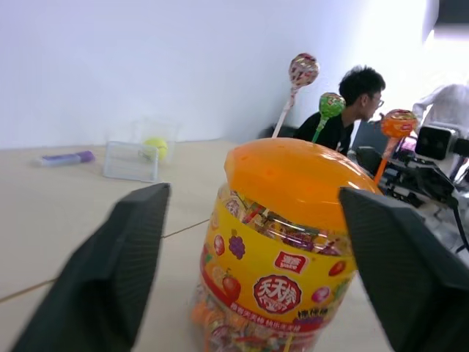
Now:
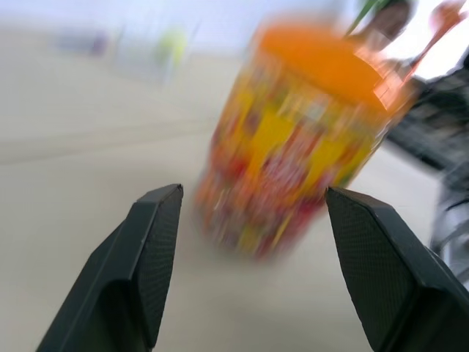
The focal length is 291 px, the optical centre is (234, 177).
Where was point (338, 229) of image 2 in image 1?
on the gripper
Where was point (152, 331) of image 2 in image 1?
on the gripper
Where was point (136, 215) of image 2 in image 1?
on the gripper
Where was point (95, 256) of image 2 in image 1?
on the gripper
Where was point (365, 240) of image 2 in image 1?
on the gripper
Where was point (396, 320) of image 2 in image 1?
on the gripper
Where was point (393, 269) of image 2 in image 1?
on the gripper
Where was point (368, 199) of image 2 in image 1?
on the gripper
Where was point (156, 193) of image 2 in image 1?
on the gripper
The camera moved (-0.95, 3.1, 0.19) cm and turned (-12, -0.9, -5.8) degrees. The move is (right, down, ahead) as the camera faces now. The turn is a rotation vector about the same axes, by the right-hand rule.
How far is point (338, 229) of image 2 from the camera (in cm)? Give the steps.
In image 1: it moves with the camera, so can't triangulate
Depth: about 9.7 cm
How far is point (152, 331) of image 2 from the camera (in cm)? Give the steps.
In image 1: it moves with the camera, so can't triangulate
Depth: about 6.8 cm
